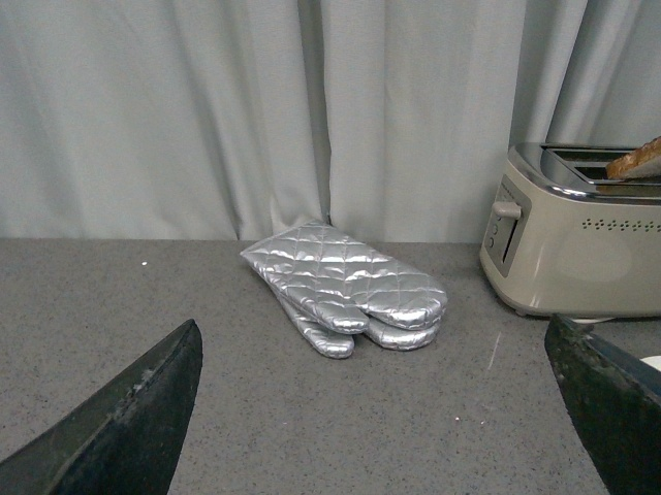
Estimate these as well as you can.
Depth-wise, which is further back, the point at (317, 481) or the point at (516, 254)? point at (516, 254)
Which of the point at (335, 265) and the point at (615, 246) is at the front, depth-wise? point at (615, 246)
For this image, is the point at (624, 201) less than 90 cm away from the camera? yes
I want to know how far the point at (335, 265) is from the point at (557, 279). (Unit: cm) Leave out the unit. 27.3
What depth does the camera see the point at (471, 121) at, in cm? Leave out the unit. 56.3
What's the z-distance of the point at (557, 279) from the camera, in cm? Leave out the unit. 48.2
